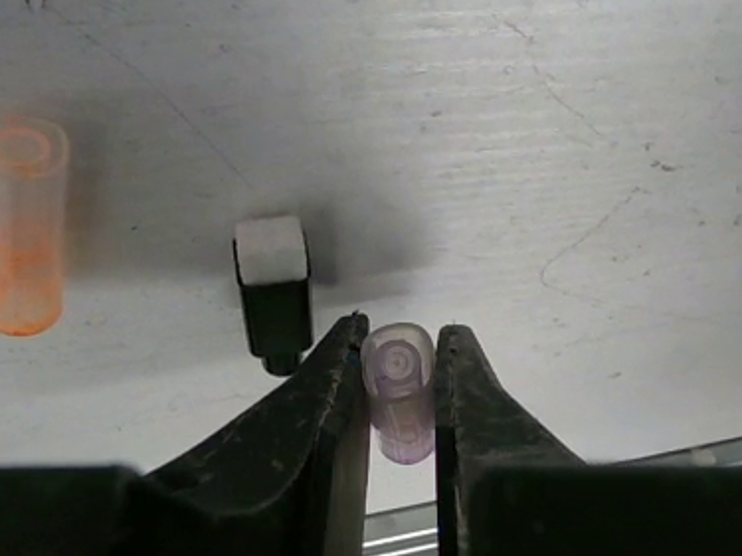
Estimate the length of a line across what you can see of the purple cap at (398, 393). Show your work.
Physical span: about 2.6 cm
Endpoints: (398, 323), (398, 463)
Span in pixels = 463 - 323 = 140 px
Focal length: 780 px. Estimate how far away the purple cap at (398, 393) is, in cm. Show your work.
Depth = focal length * physical span / span in pixels = 780 * 2.6 / 140 = 14.5 cm
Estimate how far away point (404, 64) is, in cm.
11.9
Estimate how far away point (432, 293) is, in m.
0.17
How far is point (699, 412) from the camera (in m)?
0.26
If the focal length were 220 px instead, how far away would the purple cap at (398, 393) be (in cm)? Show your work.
Depth = focal length * physical span / span in pixels = 220 * 2.6 / 140 = 4.1 cm
